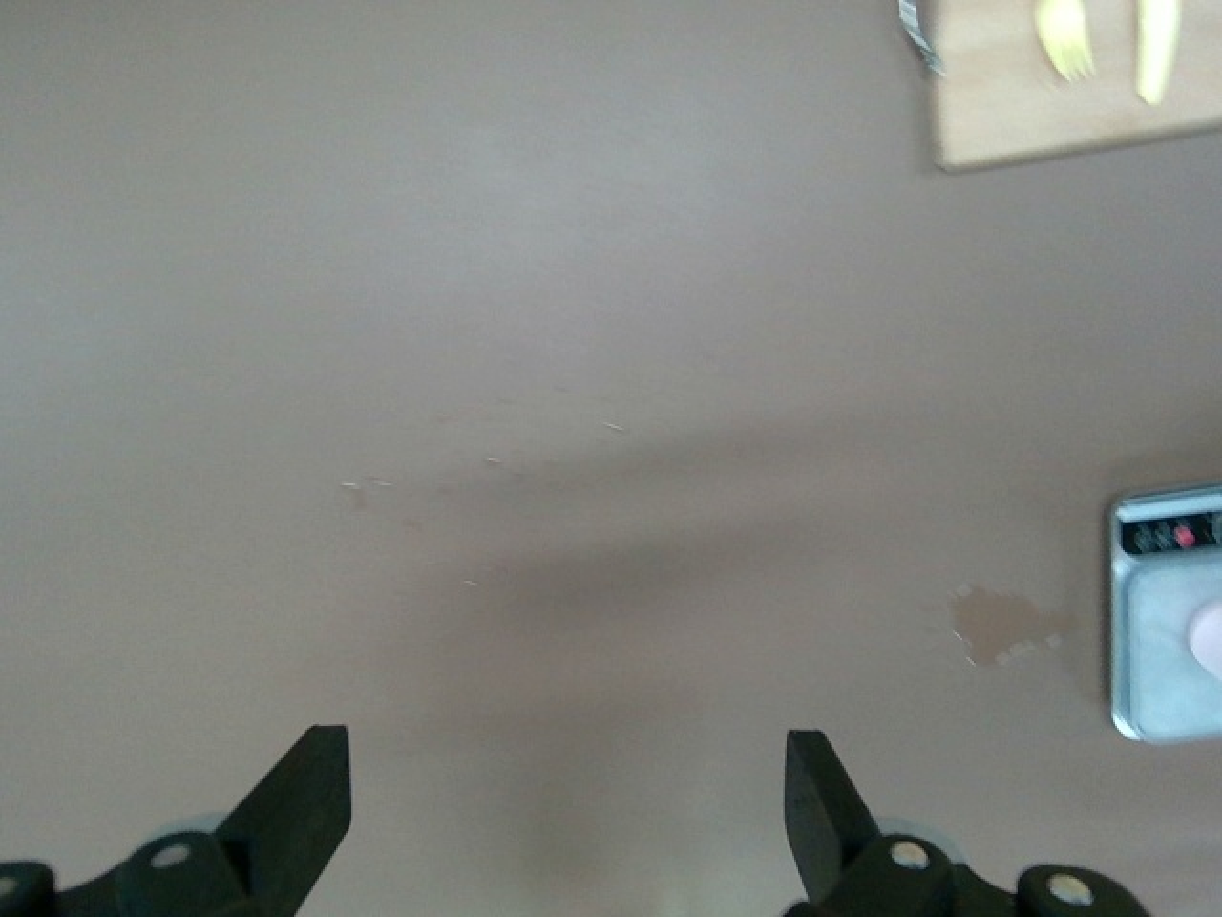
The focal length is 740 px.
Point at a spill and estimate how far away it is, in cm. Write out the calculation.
Pixel: (1003, 629)
Edge pixels: (955, 626), (1072, 626)
Span in pixels = 1072 − 955 = 117 px
True span ≈ 9.5 cm
Distance from the camera = focal length × true span / span in pixels = 740 × 9.5 / 117 = 60.1 cm
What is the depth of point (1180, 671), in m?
0.562
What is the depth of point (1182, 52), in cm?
49.5
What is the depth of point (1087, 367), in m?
0.549
